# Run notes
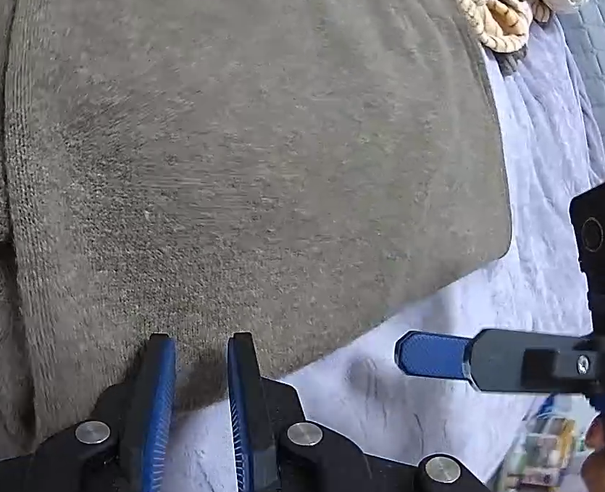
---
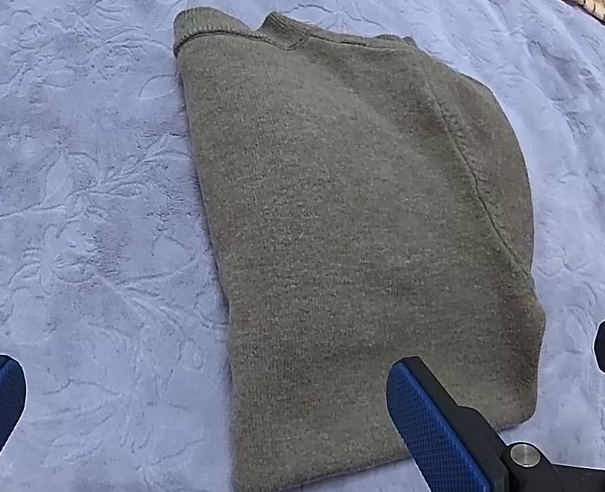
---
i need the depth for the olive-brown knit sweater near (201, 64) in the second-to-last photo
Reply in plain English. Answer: Roughly 14.4 cm.
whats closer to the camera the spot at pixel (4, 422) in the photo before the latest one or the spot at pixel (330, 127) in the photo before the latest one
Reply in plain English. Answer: Should be the spot at pixel (4, 422) in the photo before the latest one.
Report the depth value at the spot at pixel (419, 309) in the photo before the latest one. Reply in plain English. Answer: 28.0 cm from the camera.
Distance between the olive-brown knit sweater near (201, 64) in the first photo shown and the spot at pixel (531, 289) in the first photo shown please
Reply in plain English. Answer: The distance is about 54.0 cm.
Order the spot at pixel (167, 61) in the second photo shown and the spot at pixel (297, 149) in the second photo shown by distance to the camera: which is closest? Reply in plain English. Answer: It looks like the spot at pixel (297, 149) in the second photo shown is nearer.
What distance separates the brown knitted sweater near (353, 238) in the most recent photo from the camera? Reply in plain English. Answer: About 24.2 cm from the camera.
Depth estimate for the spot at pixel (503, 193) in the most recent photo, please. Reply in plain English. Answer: Its depth is about 26.8 cm.
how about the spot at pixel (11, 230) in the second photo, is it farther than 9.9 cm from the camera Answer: yes
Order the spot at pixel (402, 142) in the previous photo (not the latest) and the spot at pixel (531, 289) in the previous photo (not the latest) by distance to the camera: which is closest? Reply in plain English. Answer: That's the spot at pixel (402, 142) in the previous photo (not the latest).
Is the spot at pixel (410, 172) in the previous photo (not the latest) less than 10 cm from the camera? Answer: no
